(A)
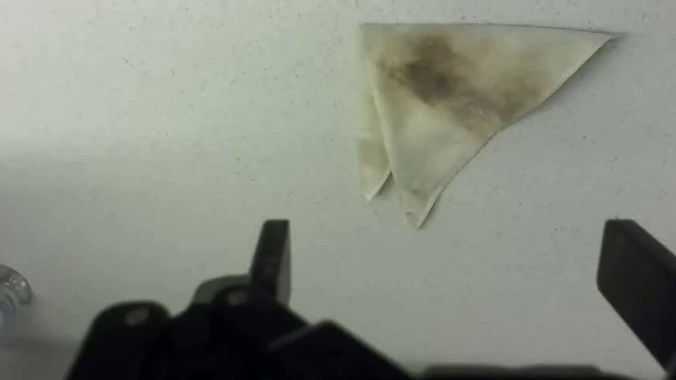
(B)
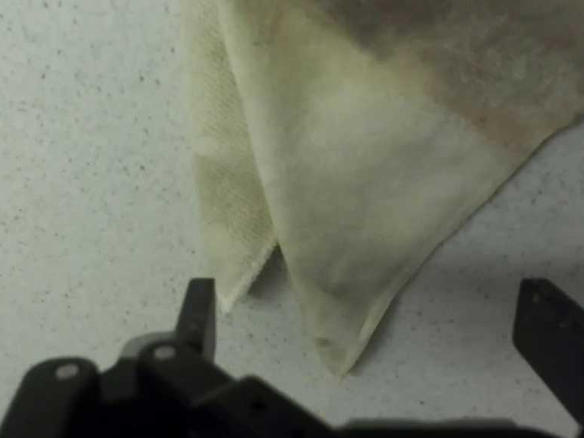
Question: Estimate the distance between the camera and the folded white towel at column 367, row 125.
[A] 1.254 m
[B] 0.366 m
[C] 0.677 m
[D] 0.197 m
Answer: D

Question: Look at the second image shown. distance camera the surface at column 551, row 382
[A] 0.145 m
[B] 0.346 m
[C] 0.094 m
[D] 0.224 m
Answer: A

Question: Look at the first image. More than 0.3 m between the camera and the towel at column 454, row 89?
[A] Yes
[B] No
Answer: A

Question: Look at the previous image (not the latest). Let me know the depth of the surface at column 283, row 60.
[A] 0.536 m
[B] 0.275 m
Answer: A

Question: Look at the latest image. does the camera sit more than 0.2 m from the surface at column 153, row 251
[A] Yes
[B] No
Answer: A

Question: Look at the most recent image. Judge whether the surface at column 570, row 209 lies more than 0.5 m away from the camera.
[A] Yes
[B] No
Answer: B

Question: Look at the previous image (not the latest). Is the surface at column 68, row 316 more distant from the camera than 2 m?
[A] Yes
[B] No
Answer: B

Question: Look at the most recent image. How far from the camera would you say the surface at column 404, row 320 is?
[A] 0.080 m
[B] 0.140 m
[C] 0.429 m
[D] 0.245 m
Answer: D

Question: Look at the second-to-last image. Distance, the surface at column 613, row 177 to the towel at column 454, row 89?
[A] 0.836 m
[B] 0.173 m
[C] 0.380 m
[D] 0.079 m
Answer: B

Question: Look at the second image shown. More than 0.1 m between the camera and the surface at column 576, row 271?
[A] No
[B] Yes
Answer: B

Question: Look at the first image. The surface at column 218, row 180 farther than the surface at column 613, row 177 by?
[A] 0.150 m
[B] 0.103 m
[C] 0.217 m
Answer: B

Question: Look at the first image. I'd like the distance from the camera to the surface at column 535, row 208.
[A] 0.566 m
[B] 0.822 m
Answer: A

